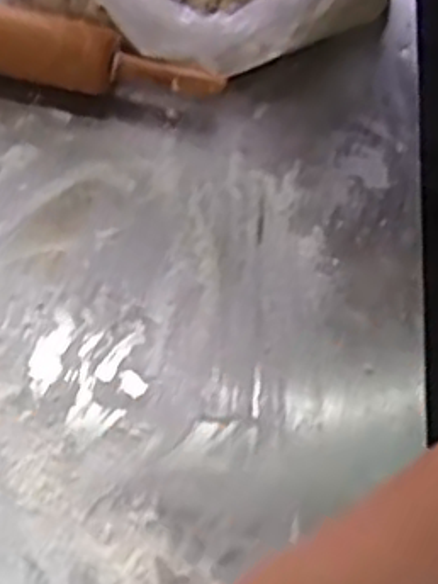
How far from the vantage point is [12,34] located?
724 millimetres

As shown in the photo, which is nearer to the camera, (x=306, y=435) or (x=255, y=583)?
(x=255, y=583)

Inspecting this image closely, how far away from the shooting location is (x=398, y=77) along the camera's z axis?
817mm

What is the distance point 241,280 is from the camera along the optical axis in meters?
0.71

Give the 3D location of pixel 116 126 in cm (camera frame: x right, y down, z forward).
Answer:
(-8.3, -13.4, 76.1)

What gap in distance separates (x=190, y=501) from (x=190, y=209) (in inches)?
8.73

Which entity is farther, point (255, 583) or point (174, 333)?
point (174, 333)

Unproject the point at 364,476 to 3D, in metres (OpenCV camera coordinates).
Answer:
(0.095, 0.120, 0.647)

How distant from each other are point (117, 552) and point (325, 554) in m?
0.24

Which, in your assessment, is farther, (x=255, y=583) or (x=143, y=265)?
(x=143, y=265)

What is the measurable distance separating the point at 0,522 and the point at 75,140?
0.996 feet

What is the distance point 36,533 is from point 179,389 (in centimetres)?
13.4

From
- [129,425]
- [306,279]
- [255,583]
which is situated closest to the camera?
[255,583]

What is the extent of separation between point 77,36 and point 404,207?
0.29m

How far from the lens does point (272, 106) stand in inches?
30.72

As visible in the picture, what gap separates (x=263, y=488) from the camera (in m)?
0.64

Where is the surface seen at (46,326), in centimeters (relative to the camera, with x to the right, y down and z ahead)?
(-12.1, 2.4, 66.9)

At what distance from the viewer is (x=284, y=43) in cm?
74.3

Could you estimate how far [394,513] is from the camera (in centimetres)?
39.2

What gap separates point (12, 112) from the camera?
75.2 cm

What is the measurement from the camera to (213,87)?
749mm

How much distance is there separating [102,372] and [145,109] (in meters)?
0.24

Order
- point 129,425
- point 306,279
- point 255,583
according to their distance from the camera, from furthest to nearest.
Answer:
point 306,279, point 129,425, point 255,583
